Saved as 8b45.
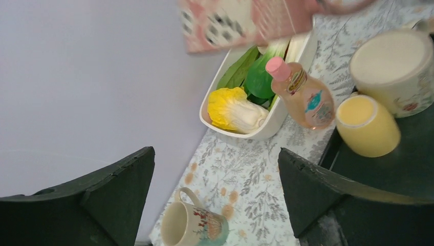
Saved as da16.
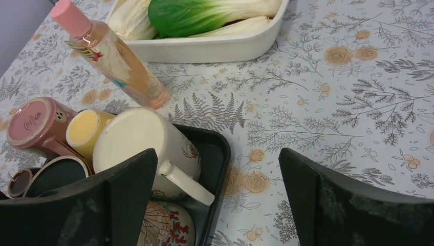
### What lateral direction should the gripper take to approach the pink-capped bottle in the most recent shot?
Left.

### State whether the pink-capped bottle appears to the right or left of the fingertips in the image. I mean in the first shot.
Right.

